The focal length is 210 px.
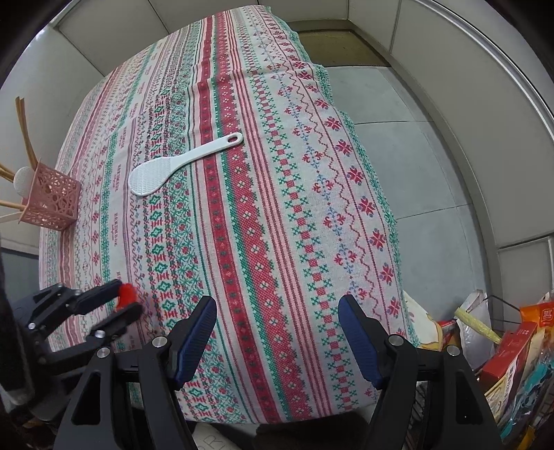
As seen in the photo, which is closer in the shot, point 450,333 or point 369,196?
point 369,196

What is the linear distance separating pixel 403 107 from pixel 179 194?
0.726 metres

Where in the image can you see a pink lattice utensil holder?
(52, 197)

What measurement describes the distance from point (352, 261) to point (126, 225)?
0.761 feet

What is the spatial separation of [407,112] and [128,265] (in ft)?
2.640

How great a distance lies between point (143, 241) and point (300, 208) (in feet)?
0.526

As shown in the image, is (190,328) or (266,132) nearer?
(190,328)

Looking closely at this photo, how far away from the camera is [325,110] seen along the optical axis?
0.583ft

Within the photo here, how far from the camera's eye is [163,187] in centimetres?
19.3

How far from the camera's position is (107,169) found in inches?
8.57

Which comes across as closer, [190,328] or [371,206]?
[190,328]

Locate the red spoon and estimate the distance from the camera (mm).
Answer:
(125, 293), 153 mm

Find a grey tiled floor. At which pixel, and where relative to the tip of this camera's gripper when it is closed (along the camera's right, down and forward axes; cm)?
(398,121), offset (37.2, -41.4, 37.6)

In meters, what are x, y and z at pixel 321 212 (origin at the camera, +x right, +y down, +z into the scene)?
(0.034, -0.025, 0.168)

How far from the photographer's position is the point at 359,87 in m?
0.542

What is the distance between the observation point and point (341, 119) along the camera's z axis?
0.180 m

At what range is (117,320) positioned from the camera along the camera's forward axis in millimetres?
120

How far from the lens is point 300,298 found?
0.161 metres

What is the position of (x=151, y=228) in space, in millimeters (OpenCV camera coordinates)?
(-129, -15, 190)

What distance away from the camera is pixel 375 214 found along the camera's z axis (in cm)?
16.4
